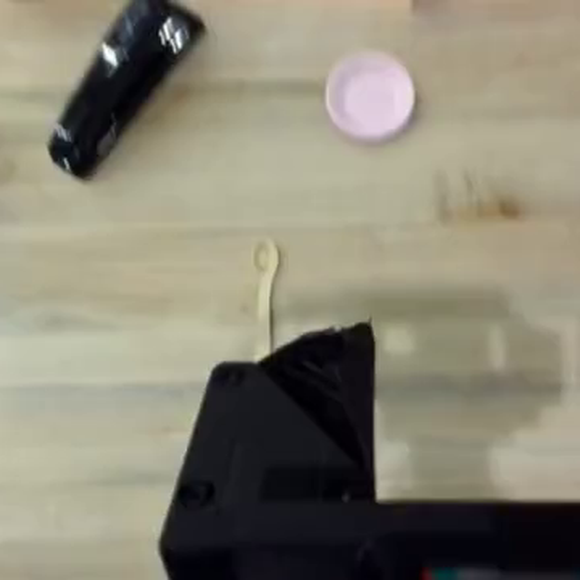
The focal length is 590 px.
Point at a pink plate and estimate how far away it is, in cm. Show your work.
Position in the image: (371, 91)
Edges: (326, 96), (414, 96)
Apparent size = 414 - 326 = 88 px
Actual size ≈ 7.9 cm
Depth = focal length · actual size / apparent size = 590 · 7.9 / 88 = 53.0 cm
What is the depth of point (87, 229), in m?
0.530
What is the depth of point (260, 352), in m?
0.521
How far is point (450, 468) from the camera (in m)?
0.512
